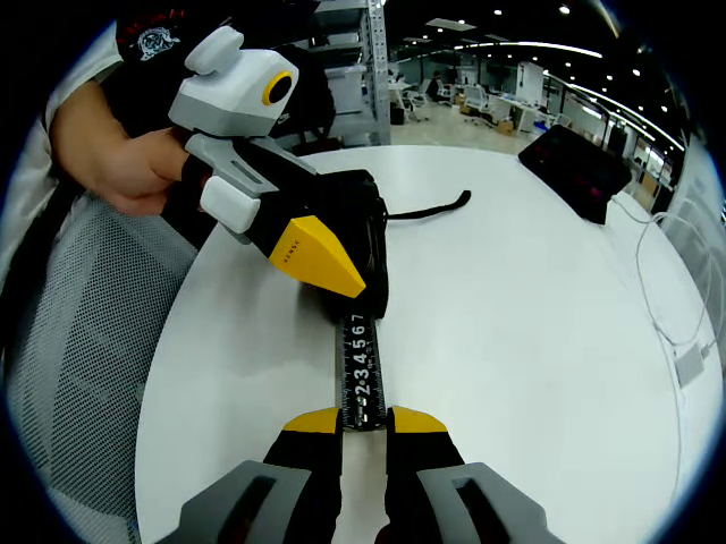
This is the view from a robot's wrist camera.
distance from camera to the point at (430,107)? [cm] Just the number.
361
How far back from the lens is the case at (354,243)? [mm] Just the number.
144
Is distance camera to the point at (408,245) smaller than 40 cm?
yep
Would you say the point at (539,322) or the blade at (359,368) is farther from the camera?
point at (539,322)
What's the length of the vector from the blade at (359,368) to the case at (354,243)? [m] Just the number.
0.07
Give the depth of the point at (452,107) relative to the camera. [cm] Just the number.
362
